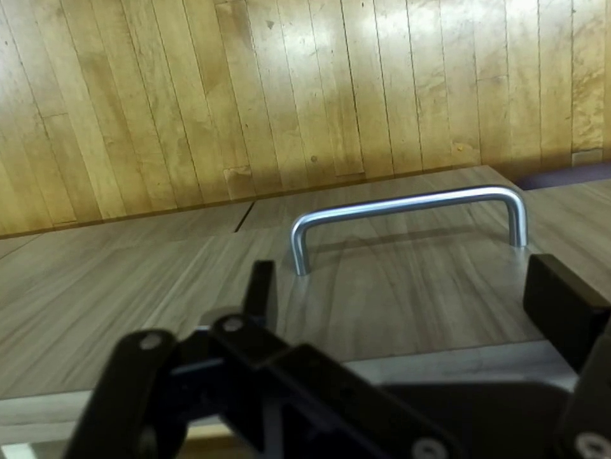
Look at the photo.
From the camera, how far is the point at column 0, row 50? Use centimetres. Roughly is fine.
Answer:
90
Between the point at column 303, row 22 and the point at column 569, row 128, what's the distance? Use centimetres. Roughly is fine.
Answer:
54
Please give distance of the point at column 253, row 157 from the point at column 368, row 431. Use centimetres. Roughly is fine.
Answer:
89
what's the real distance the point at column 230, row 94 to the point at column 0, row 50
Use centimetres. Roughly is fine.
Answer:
44
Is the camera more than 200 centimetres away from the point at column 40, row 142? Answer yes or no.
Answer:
no
